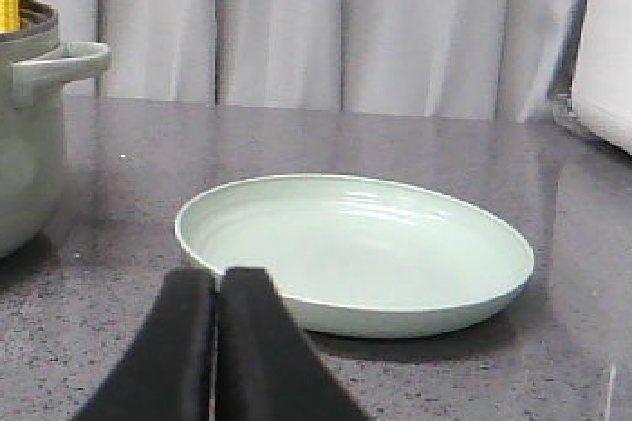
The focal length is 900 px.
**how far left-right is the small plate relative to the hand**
9.3 centimeters to the right

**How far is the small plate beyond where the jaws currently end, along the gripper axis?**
35.8 centimeters

